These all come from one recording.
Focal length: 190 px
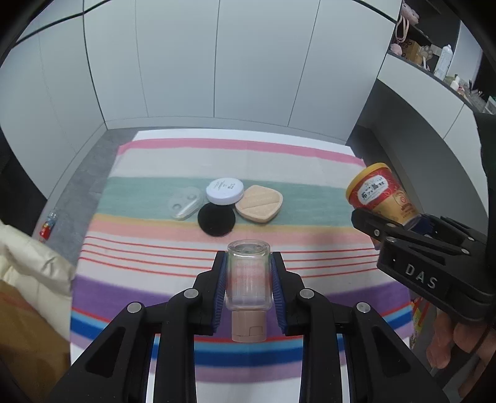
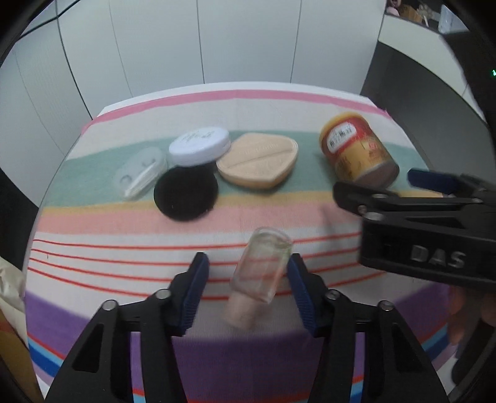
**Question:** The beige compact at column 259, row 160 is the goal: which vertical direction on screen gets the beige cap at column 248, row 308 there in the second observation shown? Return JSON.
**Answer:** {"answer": "up"}

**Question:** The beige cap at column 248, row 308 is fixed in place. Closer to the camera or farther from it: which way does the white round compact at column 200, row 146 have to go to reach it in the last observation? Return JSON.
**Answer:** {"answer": "closer"}

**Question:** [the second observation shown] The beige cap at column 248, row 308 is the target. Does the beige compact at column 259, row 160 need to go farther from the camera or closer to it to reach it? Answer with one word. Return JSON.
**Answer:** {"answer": "closer"}

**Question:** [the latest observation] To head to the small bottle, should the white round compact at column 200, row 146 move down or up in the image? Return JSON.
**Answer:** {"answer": "down"}

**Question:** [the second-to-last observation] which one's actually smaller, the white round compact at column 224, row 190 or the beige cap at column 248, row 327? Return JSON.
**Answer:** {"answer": "beige cap"}

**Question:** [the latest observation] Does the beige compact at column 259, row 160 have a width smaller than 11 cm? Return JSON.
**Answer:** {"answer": true}

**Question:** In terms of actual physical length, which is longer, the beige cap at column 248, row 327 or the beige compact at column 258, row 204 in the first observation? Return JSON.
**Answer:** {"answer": "beige compact"}

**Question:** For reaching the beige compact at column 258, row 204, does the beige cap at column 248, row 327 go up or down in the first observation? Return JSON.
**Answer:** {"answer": "up"}

